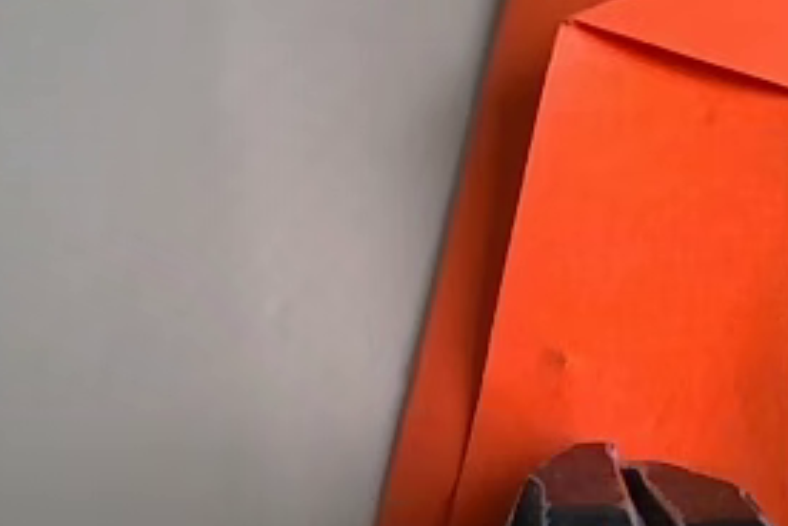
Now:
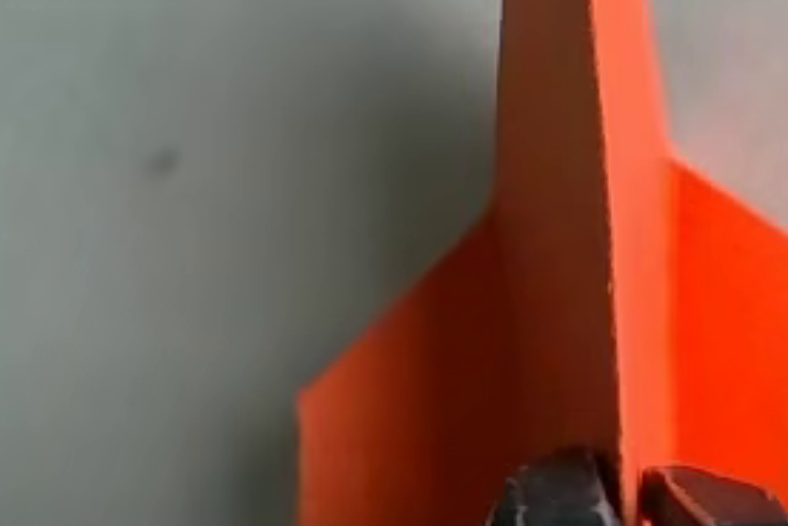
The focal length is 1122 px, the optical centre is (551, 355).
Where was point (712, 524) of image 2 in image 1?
on the gripper
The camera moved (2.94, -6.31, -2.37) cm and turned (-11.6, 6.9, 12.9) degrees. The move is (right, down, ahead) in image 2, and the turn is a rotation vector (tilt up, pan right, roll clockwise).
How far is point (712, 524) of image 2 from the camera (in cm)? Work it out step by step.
In image 1: it moves with the camera, so can't triangulate
Depth by eye ≈ 8.0 cm
